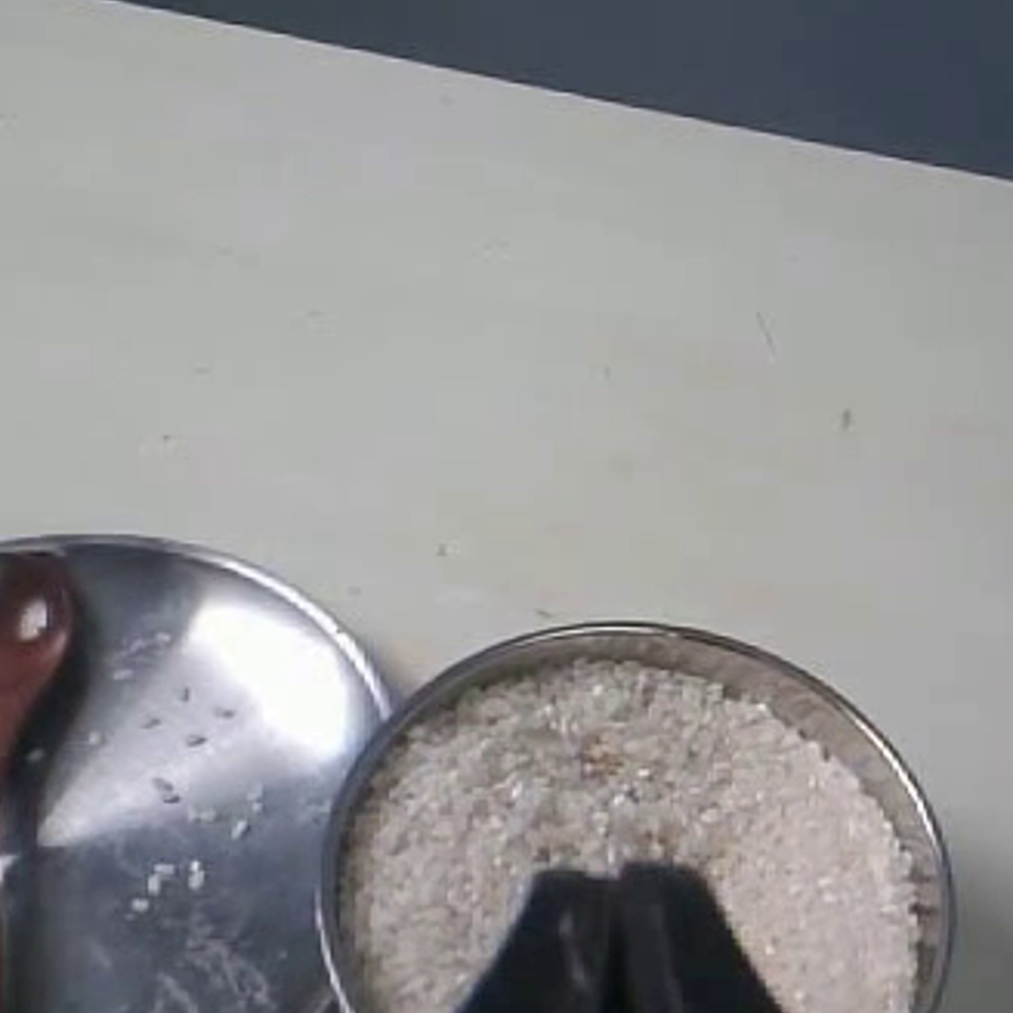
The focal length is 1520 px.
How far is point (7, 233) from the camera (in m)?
0.588
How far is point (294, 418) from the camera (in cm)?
52.5
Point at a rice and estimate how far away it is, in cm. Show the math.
Pixel: (588, 764)
Edge pixels: (348, 848), (912, 887)
Apparent size = sqrt((912 - 348)^2 + (887 - 848)^2) = 565 px
Real size ≈ 12.6 cm
Distance from the camera = focal length * real size / apparent size = 1520 * 12.6 / 565 = 33.9 cm
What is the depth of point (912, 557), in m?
0.496
